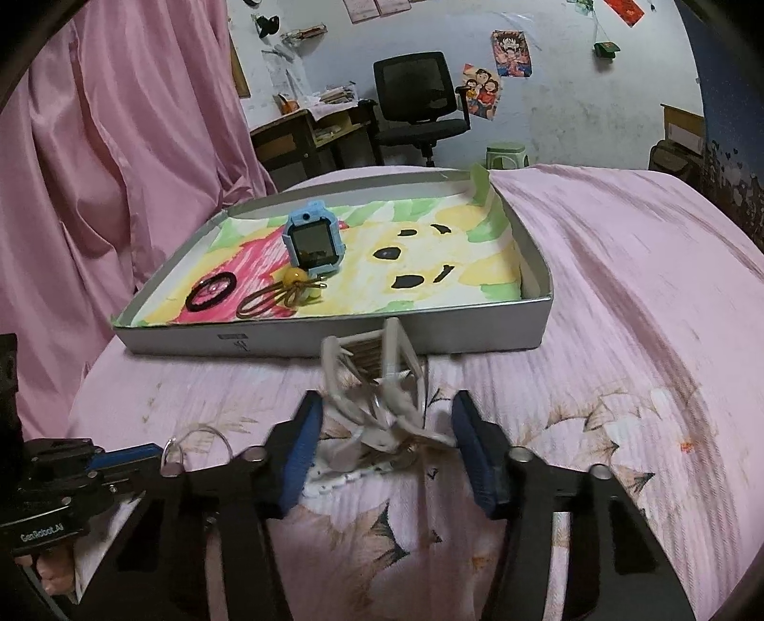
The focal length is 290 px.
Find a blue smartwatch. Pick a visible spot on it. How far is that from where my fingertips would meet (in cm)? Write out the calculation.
Where the fingertips would meet: pixel (386, 403), depth ≈ 12.9 cm
Blue smartwatch: pixel (313, 241), depth ≈ 20.4 cm
Ahead = object depth − fingertip depth = 20.4 − 12.9 = 7.5 cm
Right of the fingertips ≈ -5.2 cm
Down from the fingertips ≈ -9.5 cm
Total distance = √(ahead² + right² + down²) = √(7.5² + (-5.2)² + (-9.5)²) = 13.2 cm
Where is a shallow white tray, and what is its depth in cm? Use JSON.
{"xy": [477, 328], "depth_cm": 13.8}
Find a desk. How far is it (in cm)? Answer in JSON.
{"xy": [296, 134], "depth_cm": 81.0}
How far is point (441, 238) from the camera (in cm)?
24.3
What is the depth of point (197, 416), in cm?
13.9
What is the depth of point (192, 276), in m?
0.280
